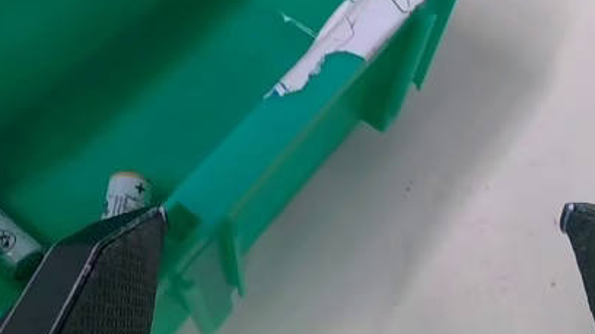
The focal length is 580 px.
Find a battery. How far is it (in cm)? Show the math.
Location: (130, 190)
Edge pixels: (107, 195), (150, 195)
Span in the image = 150 - 107 = 43 px
True span ≈ 1.5 cm
Depth = focal length · true span / span in the image = 580 · 1.5 / 43 = 20.2 cm
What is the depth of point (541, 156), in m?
0.221
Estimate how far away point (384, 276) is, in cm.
19.7
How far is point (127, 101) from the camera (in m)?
0.225
